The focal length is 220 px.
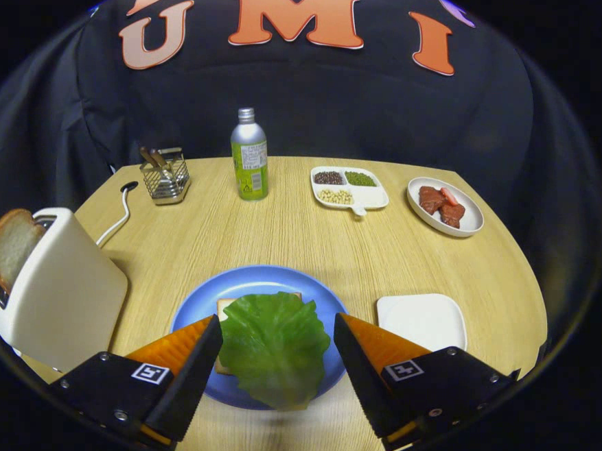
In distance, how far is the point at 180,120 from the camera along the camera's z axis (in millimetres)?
582

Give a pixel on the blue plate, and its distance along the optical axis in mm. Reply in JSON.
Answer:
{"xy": [245, 283], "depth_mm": 275}

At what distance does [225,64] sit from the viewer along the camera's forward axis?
1.471 ft

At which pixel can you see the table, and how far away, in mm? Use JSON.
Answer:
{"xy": [313, 246], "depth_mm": 360}

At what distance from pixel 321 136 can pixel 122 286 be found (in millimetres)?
644

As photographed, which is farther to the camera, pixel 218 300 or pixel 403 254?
pixel 403 254

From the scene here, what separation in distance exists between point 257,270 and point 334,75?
23.32 inches

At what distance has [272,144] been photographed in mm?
650

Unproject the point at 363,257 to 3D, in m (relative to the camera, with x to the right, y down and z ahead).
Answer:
(0.100, 0.058, 0.347)

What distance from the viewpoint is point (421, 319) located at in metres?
0.25

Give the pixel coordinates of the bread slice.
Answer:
(9,245)

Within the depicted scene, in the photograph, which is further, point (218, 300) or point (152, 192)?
point (152, 192)

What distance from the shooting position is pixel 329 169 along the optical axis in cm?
54.5

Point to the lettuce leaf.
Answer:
(275,345)

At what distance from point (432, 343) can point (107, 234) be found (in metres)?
0.58

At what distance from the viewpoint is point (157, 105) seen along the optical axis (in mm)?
532

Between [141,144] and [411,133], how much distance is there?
0.95 m

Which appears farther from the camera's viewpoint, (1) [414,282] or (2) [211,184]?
(2) [211,184]

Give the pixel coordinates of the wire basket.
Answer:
(165,178)

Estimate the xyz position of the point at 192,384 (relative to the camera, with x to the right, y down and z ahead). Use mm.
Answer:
(-46, 84, 68)

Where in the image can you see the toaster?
[62, 301]

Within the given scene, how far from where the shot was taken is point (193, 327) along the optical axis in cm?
11.4

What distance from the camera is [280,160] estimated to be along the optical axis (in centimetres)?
60.7
